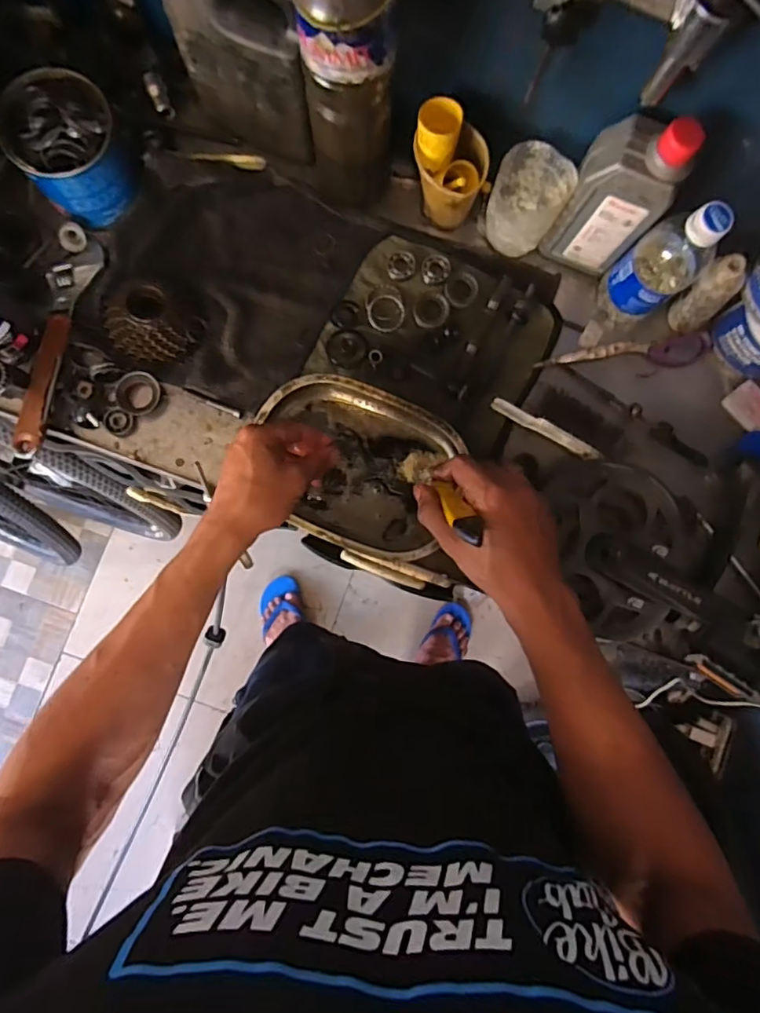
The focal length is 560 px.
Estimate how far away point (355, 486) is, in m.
0.546
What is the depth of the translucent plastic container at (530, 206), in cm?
56.6
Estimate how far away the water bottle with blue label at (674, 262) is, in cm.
53.9
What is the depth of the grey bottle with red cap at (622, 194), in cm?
52.5
